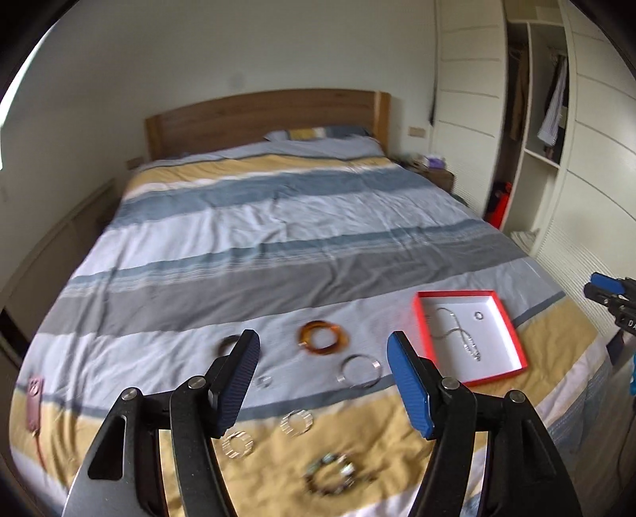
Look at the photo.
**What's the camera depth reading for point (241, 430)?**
approx. 29.3 cm

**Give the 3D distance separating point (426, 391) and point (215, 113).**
approx. 188.0 cm

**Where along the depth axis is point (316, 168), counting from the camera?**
approx. 125.4 cm

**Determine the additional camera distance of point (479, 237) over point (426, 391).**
approx. 64.7 cm

